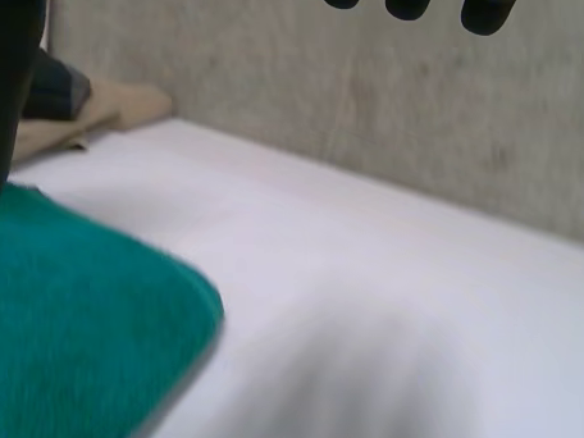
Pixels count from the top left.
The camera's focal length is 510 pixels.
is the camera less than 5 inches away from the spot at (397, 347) No
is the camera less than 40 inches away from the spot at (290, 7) Yes
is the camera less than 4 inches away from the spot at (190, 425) No
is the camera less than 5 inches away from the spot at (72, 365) No
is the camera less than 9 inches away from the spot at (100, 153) No
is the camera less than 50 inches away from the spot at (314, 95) Yes
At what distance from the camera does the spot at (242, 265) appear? Roughly 15 inches
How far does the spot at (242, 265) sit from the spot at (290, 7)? Roughly 17 inches
